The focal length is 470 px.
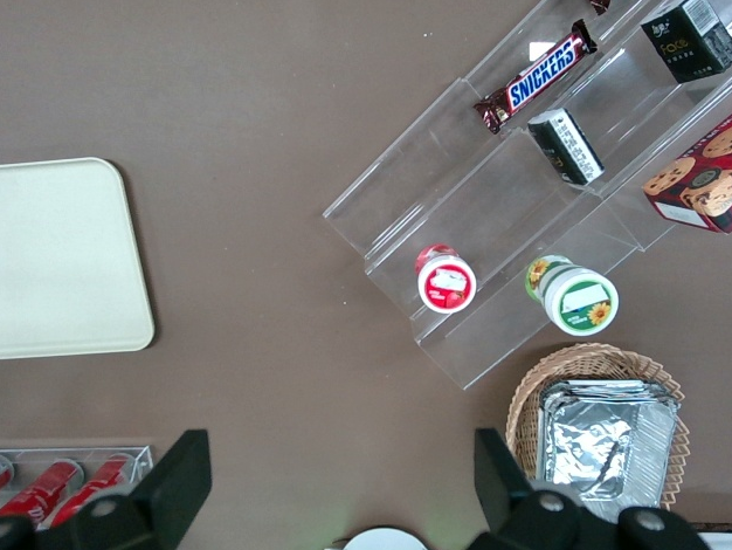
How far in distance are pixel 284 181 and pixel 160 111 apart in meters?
0.167

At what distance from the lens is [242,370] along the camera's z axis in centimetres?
65.7

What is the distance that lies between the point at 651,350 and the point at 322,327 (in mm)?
448

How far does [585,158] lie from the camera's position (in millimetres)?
412

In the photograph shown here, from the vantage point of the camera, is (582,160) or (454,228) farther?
(454,228)

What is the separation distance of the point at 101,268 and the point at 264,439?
32.7cm

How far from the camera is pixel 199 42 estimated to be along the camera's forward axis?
541 mm

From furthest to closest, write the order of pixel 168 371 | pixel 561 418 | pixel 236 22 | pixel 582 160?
pixel 168 371 → pixel 561 418 → pixel 236 22 → pixel 582 160

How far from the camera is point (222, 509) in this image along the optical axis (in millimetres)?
726

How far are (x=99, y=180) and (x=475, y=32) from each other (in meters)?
0.486

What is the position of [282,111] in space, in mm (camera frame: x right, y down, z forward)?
(-100, -196, 558)

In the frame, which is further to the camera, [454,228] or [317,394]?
[317,394]

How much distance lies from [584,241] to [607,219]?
0.039 metres

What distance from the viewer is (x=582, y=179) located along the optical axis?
0.427m

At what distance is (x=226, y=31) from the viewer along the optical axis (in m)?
0.536

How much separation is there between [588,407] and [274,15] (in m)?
0.609

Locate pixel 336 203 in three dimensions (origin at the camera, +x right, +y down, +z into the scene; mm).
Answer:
(-37, -90, 581)

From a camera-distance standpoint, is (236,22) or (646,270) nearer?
(236,22)

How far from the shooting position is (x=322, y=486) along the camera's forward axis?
704mm

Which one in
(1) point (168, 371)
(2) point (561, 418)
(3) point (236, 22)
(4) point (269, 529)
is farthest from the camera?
(4) point (269, 529)

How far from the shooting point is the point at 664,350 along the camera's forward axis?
626 mm

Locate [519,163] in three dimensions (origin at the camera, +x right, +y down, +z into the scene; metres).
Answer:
(0.189, -0.138, 0.567)

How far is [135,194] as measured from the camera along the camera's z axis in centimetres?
59.5
